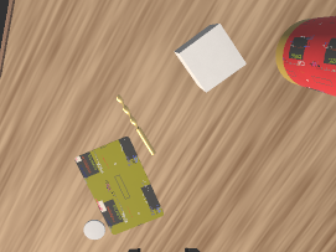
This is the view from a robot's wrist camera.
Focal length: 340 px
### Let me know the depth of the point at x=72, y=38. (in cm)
27.5

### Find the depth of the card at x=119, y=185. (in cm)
31.2

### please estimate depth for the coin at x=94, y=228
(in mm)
320

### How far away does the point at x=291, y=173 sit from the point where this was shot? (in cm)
32.5

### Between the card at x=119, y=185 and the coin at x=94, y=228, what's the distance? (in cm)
5.0

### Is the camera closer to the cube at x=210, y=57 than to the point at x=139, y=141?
Yep

